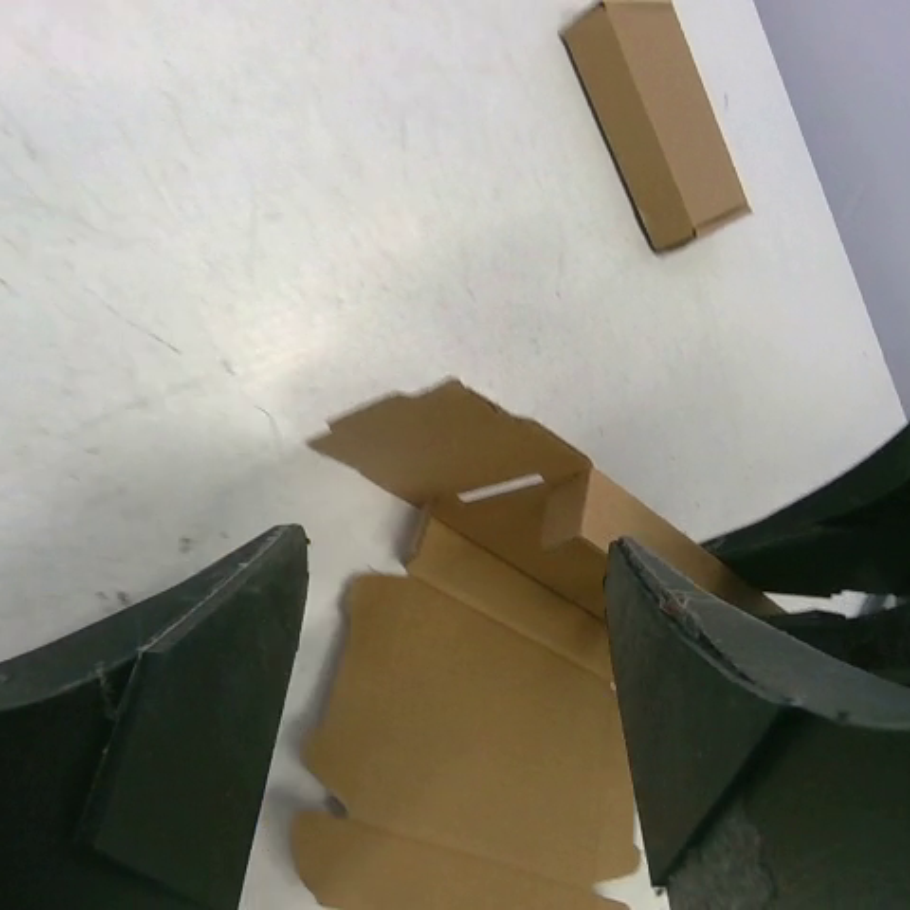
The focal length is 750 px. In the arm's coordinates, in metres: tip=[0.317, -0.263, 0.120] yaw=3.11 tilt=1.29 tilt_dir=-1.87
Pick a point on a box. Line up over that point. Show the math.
Box: at (626, 46)
Going straight down, the gripper lands at: (233, 594)
Offset right in the image ≈ 0.162 m
Offset up in the image ≈ 0.294 m
Image right, in the arm's axes = (cos(yaw), sin(yaw)) = (cos(3.11), sin(3.11)) = (-1.000, 0.032)
Image up, in the arm's axes = (-sin(yaw), cos(yaw)) = (-0.032, -1.000)
Move = offset right · image right + offset up · image up = 0.162 · (-1.000, 0.032) + 0.294 · (-0.032, -1.000) = (-0.171, -0.289) m
New position = tip + move = (0.317, -0.263) + (-0.171, -0.289) = (0.146, -0.552) m
Distance to move = √((-0.171)² + (-0.289)²) = 0.336 m
Lined up to begin with (within 0.02 m)? 0.336 ≥ 0.02, so no
